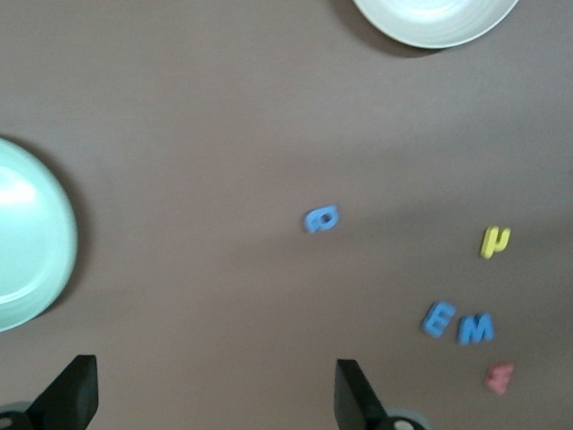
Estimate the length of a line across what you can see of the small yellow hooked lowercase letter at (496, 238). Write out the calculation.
Physical size: about 3.2 cm
Edge pixels: (492, 255), (499, 228)
Apparent size = sqrt((499 - 492)^2 + (255 - 228)^2) = 28 px
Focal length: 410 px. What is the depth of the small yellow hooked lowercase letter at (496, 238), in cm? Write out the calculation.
Depth = focal length * physical size / apparent size = 410 * 3.2 / 28 = 46.9 cm
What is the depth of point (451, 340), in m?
0.476
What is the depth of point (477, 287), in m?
0.468
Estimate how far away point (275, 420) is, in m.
0.473
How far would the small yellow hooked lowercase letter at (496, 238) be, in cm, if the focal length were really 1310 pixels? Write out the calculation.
Depth = focal length * physical size / apparent size = 1310 * 3.2 / 28 = 149.7 cm
